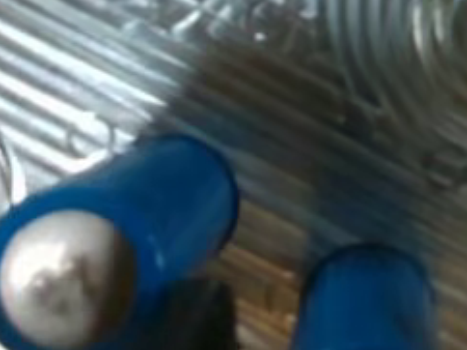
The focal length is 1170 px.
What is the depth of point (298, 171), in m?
0.161
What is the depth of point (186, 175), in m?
0.141
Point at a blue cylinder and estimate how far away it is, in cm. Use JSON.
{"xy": [80, 263], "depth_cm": 11.4}
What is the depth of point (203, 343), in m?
0.106
